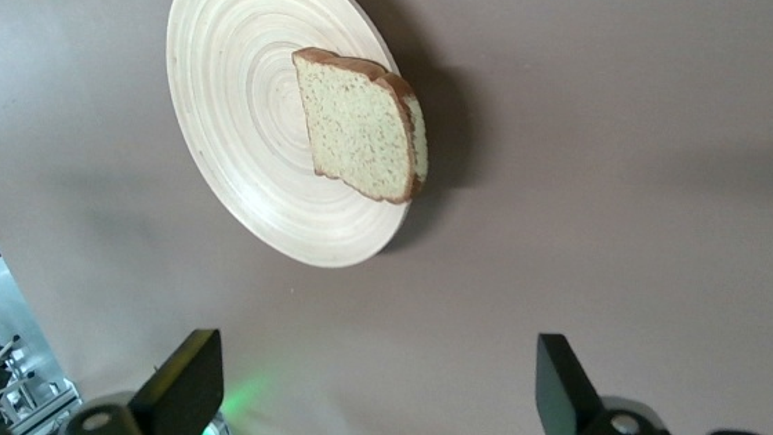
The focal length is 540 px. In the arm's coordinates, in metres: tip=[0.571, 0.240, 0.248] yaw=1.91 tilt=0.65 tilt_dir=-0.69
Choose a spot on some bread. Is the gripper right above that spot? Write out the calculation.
Bread: pixel (365, 120)
Where the gripper would land: (601, 106)
Error right in the picture ≈ -0.154 m
Error up in the picture ≈ -0.023 m
Picture right, in the arm's axes = (cos(yaw), sin(yaw)) = (cos(1.91), sin(1.91)) = (-0.333, 0.943)
Picture up, in the arm's axes = (-sin(yaw), cos(yaw)) = (-0.943, -0.333)
Move = error right · picture right + error up · picture up = -0.154 · (-0.333, 0.943) + (-0.023) · (-0.943, -0.333) = (0.073, -0.138) m
Goal = tip + move = (0.571, 0.240) + (0.073, -0.138) = (0.644, 0.102) m
Distance to move = √(0.073² + (-0.138)²) = 0.156 m
Lined up (within 0.02 m)? 0.156 ≥ 0.02, so no
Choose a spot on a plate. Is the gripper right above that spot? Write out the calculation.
Plate: pixel (254, 3)
Where the gripper would land: (601, 106)
Error right in the picture ≈ -0.292 m
Error up in the picture ≈ 0.046 m
Picture right, in the arm's axes = (cos(yaw), sin(yaw)) = (cos(1.91), sin(1.91)) = (-0.333, 0.943)
Picture up, in the arm's axes = (-sin(yaw), cos(yaw)) = (-0.943, -0.333)
Move = error right · picture right + error up · picture up = -0.292 · (-0.333, 0.943) + 0.046 · (-0.943, -0.333) = (0.054, -0.291) m
Goal = tip + move = (0.571, 0.240) + (0.054, -0.291) = (0.625, -0.051) m
Distance to move = √(0.054² + (-0.291)²) = 0.296 m
Lined up (within 0.02 m)? 0.296 ≥ 0.02, so no
